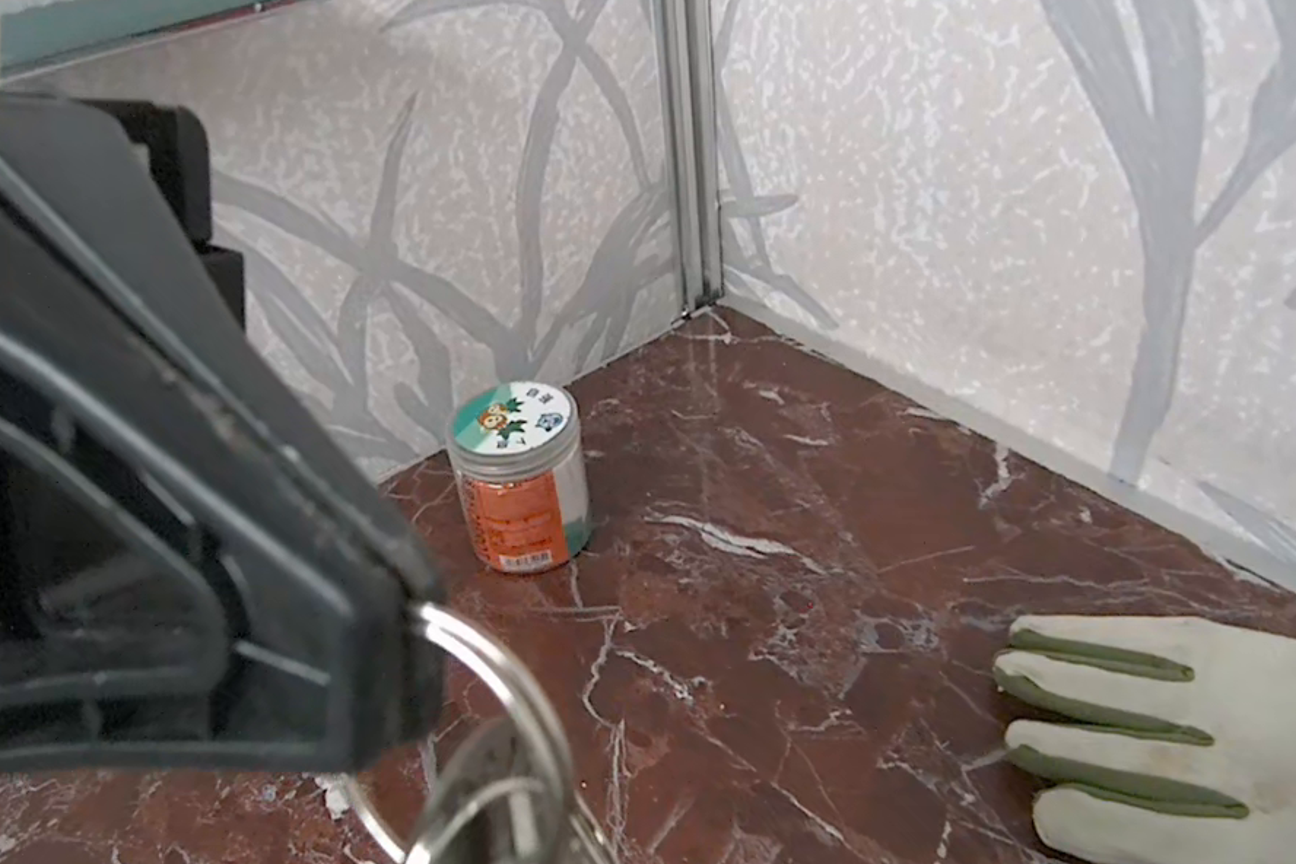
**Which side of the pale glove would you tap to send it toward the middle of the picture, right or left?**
Right.

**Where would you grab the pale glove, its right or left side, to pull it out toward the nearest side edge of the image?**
Right.

